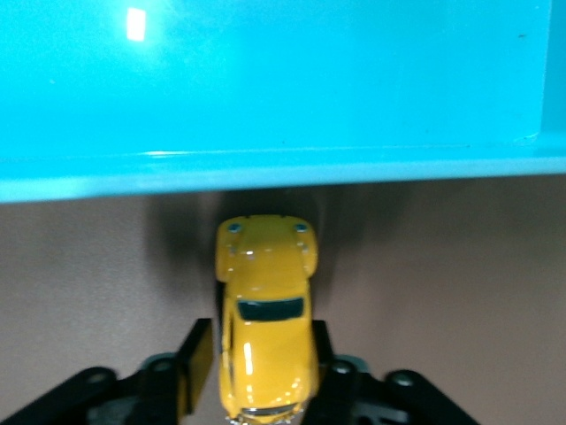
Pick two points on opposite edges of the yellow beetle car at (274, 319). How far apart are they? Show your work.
Actual size: about 3.6 cm
Endpoints: (222, 320), (311, 319)
Apparent size = sqrt((311 - 222)^2 + (320 - 319)^2) = 89 px
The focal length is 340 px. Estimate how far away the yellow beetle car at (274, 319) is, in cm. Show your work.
Depth = focal length * actual size / apparent size = 340 * 3.6 / 89 = 13.8 cm
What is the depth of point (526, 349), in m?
0.213
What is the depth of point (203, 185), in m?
0.106
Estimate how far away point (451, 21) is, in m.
0.175
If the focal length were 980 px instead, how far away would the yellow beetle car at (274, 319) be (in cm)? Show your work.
Depth = focal length * actual size / apparent size = 980 * 3.6 / 89 = 39.6 cm
